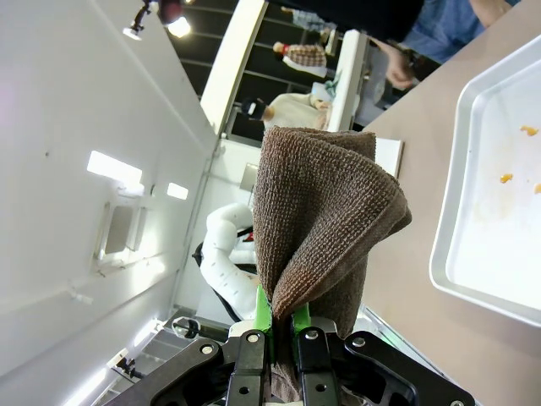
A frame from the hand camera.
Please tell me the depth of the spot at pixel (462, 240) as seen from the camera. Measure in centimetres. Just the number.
41.5
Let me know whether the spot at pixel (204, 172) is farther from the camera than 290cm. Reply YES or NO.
YES.
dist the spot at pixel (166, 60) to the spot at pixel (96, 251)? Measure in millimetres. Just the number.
2140
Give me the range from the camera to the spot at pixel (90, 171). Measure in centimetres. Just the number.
231.0
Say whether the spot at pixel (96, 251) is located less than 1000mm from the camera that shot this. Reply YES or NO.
NO.
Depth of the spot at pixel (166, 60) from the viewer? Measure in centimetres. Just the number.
299.2
